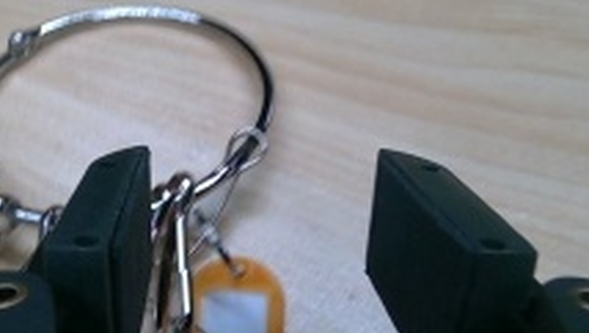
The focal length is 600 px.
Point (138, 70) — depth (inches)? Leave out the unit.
6.8
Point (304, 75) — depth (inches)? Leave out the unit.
7.0
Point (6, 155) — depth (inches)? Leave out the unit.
6.0
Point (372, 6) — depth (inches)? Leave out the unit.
7.8
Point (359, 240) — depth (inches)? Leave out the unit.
5.8
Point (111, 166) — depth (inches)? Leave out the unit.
3.8
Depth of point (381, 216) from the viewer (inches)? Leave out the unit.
4.1
